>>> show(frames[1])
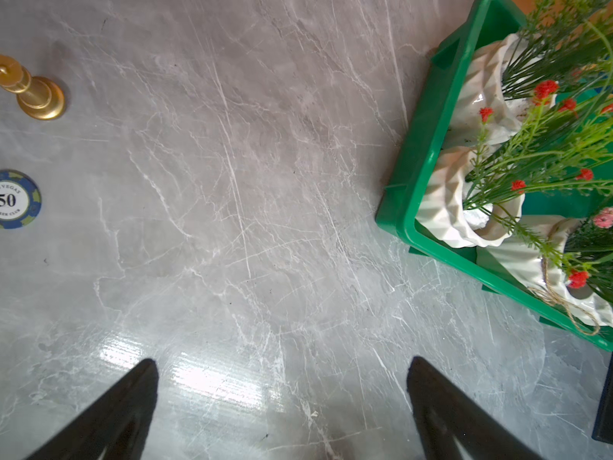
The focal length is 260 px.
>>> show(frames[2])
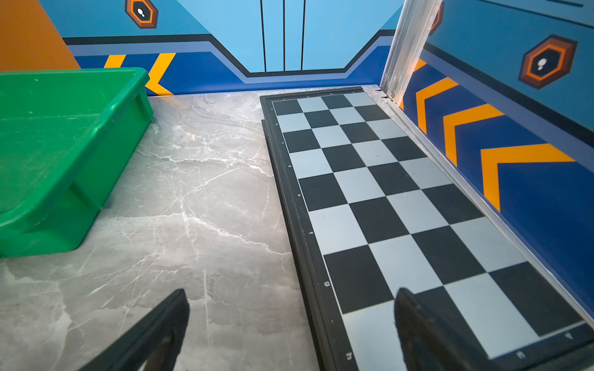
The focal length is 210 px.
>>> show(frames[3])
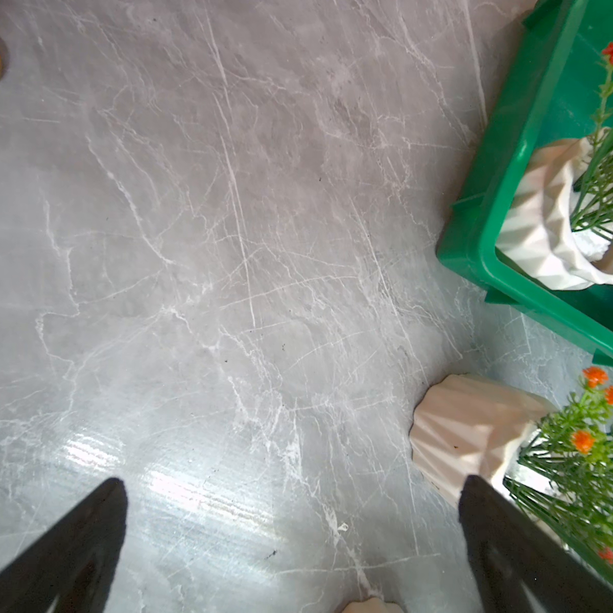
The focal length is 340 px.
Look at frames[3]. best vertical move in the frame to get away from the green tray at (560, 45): down
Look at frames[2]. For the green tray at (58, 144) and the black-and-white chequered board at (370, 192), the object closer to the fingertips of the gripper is the black-and-white chequered board.
